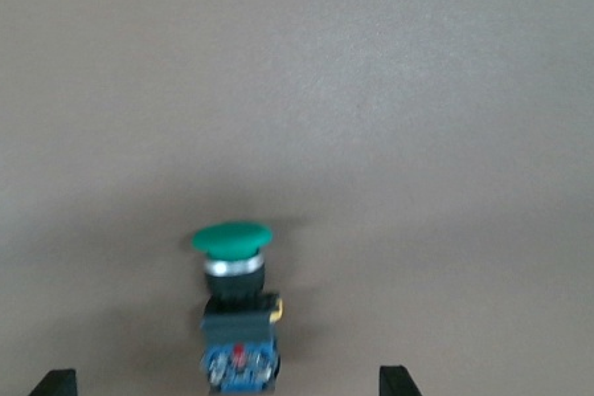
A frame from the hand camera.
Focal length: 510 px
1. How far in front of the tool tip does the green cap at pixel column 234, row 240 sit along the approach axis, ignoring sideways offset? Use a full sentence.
For the fingertips to be even with the green cap at pixel column 234, row 240, the arm must advance 8.3 cm.
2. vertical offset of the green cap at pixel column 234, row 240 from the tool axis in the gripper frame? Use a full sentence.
From the hand camera's perspective, the green cap at pixel column 234, row 240 is offset from the gripper centerline by 2.7 cm up.
